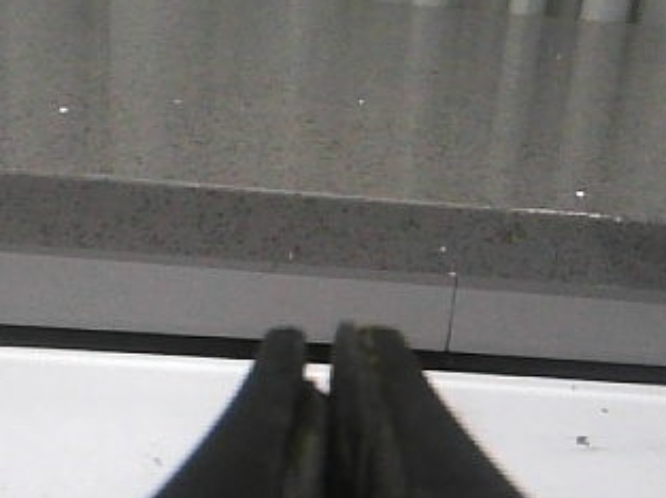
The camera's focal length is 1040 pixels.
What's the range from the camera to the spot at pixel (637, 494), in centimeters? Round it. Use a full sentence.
In camera coordinates, the spot at pixel (637, 494) has a depth of 48 cm.
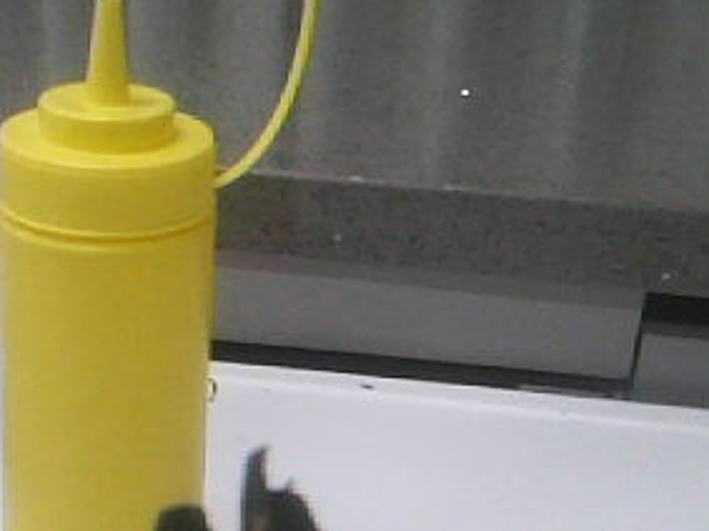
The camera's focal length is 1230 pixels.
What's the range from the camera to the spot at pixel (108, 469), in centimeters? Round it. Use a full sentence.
In camera coordinates, the spot at pixel (108, 469) has a depth of 35 cm.
